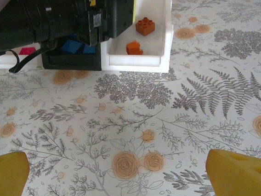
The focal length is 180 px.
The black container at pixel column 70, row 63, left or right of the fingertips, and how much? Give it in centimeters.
8.5 cm to the left.
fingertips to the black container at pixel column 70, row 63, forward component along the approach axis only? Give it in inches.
10.5 in.
